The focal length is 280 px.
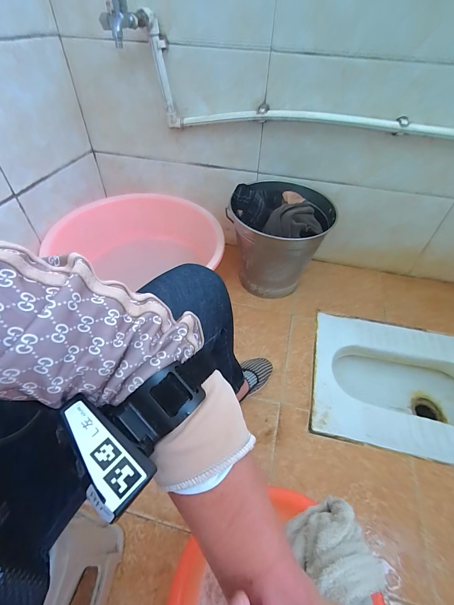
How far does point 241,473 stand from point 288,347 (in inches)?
25.93

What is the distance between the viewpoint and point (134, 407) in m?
0.188

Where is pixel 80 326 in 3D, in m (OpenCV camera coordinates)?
(-0.086, 0.014, 0.168)

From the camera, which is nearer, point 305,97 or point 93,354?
point 93,354

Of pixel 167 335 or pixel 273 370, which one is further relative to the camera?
pixel 273 370

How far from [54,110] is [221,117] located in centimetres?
48.0

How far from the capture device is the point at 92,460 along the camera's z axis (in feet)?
0.534

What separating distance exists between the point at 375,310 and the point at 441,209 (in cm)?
35.2

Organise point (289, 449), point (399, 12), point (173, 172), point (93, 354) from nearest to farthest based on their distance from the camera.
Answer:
1. point (93, 354)
2. point (289, 449)
3. point (399, 12)
4. point (173, 172)

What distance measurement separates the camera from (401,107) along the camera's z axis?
0.751m

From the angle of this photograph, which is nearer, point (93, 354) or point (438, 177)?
point (93, 354)

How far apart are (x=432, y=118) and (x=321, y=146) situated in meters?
0.286

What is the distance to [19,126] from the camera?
69.5 cm

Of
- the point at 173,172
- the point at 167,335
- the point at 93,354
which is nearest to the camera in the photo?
the point at 93,354

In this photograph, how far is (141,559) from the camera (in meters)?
0.513

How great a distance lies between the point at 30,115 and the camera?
0.691m

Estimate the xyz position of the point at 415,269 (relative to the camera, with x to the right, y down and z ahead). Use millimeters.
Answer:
(686, -120, 1029)

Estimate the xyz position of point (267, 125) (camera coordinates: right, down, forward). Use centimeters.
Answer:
(11.5, -50.2, 81.0)

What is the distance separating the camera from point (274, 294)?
37.62 inches

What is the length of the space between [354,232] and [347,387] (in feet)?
1.718

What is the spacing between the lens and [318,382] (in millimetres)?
764

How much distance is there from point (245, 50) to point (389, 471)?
107.8cm

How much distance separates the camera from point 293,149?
848 mm
